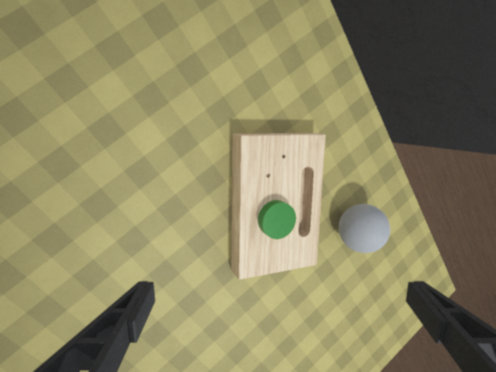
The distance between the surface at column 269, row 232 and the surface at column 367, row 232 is 0.113m.
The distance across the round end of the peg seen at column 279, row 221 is 0.038m.
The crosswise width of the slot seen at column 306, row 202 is 0.015m.
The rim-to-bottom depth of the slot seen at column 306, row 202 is 0.016m.
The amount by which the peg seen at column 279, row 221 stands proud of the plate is 0.012m.
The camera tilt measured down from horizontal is 63°.
